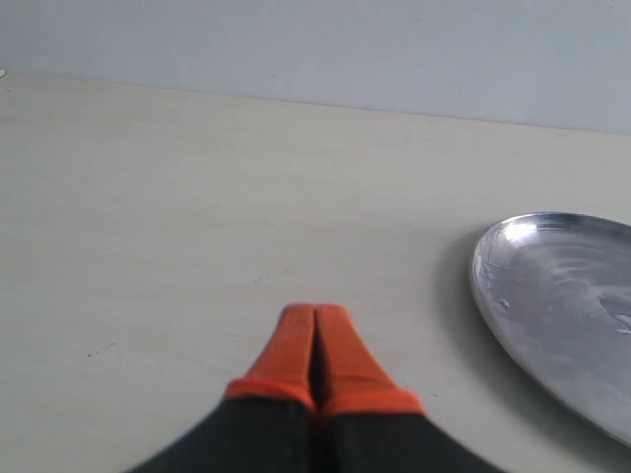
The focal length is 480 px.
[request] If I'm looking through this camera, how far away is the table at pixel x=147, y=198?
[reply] about 43.4 cm
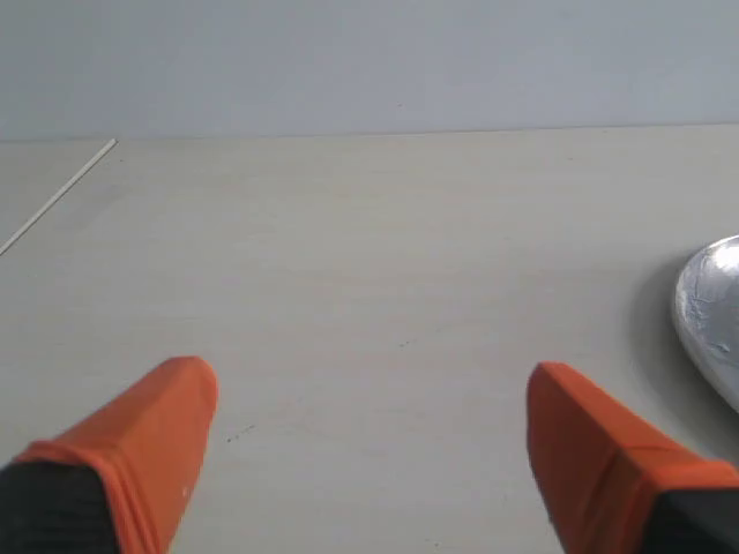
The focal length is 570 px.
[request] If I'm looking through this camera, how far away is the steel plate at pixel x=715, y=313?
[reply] about 36.7 cm
